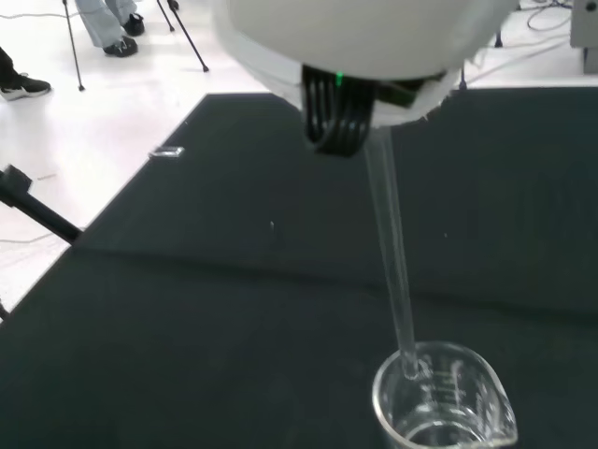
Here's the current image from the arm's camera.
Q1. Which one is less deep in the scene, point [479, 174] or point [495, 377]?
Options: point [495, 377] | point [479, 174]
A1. point [495, 377]

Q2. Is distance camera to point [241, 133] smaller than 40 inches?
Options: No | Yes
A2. Yes

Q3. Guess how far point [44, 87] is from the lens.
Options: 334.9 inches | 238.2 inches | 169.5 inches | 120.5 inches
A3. 120.5 inches

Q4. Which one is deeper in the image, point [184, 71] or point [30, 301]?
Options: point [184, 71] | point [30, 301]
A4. point [184, 71]

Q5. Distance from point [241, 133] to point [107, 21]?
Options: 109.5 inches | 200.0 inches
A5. 109.5 inches

